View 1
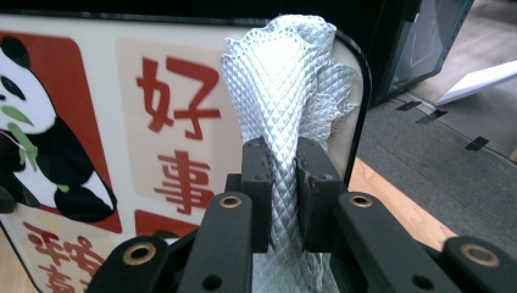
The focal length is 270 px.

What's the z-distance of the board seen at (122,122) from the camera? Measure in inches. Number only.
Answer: 6.2
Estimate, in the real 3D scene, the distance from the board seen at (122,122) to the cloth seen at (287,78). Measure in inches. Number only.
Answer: 4.4
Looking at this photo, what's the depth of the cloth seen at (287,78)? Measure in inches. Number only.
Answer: 3.6
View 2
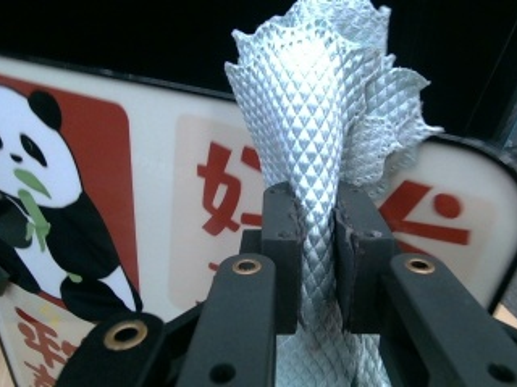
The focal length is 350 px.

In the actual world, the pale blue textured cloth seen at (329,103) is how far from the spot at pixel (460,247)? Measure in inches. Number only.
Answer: 2.5
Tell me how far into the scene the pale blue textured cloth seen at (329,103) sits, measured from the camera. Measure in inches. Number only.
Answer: 3.5
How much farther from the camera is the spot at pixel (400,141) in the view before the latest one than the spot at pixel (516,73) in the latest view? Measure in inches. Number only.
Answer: 11.2
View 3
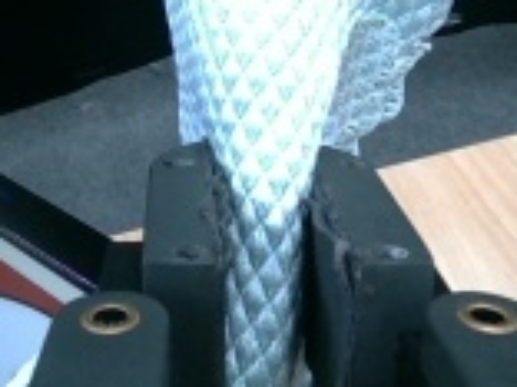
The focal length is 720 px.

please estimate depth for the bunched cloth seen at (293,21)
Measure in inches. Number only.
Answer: 3.7
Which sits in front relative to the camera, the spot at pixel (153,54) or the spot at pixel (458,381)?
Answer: spot at pixel (458,381)
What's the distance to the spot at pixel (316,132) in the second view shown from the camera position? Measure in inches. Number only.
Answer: 3.5
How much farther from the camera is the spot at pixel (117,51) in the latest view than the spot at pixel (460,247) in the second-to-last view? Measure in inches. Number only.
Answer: 45.0
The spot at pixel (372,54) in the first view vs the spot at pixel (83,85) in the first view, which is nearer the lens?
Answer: spot at pixel (83,85) in the first view
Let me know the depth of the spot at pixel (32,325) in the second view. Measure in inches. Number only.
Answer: 10.2
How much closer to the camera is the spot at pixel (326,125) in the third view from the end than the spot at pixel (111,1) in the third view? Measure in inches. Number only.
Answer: 41.9
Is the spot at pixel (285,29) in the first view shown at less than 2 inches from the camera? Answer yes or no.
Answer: No
